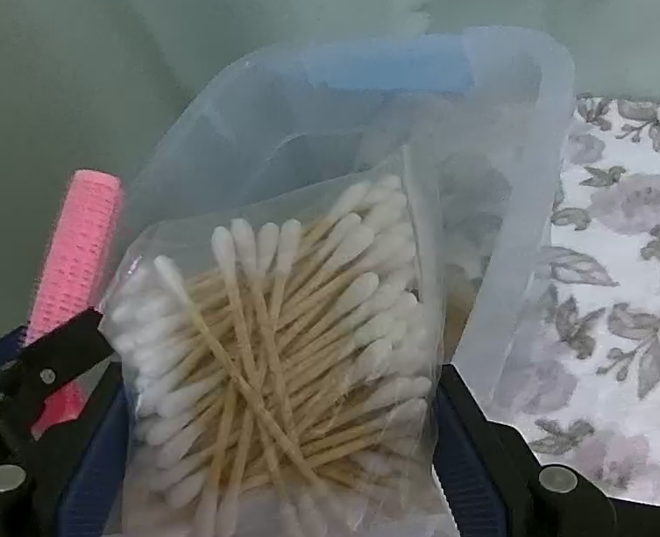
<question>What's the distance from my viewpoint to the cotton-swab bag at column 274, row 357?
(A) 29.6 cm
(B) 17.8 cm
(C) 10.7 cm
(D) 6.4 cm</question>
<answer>(C)</answer>
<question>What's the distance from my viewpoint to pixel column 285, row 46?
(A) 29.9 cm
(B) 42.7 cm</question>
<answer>(A)</answer>
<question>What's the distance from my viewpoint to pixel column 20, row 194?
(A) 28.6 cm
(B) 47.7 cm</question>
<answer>(A)</answer>
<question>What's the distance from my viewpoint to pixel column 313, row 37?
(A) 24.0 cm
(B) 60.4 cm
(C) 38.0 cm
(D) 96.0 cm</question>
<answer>(C)</answer>
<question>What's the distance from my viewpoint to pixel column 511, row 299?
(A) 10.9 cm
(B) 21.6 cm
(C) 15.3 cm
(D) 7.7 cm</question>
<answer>(C)</answer>
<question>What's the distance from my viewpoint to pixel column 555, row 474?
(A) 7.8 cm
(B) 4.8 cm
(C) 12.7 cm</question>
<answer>(A)</answer>
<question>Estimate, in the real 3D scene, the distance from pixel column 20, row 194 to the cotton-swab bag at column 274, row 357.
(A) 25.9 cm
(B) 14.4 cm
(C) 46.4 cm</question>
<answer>(A)</answer>
